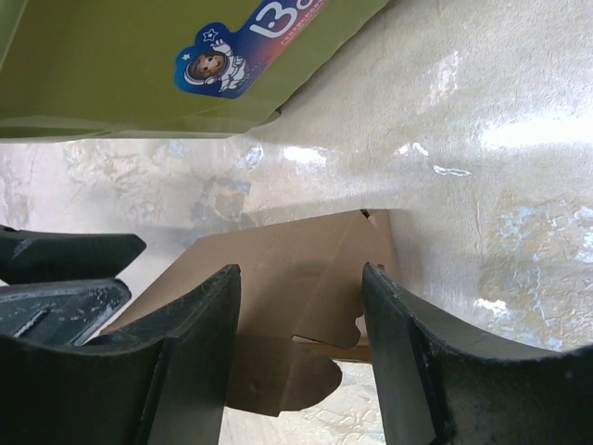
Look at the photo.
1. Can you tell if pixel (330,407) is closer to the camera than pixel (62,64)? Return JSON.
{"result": false}
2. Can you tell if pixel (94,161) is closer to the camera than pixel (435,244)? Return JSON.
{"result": false}
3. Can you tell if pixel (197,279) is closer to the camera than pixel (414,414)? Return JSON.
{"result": false}
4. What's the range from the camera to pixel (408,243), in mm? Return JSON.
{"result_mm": 199}
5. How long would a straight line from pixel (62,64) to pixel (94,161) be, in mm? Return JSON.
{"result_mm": 300}
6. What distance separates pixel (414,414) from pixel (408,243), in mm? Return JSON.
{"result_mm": 129}
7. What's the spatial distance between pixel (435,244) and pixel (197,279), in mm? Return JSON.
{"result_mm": 129}
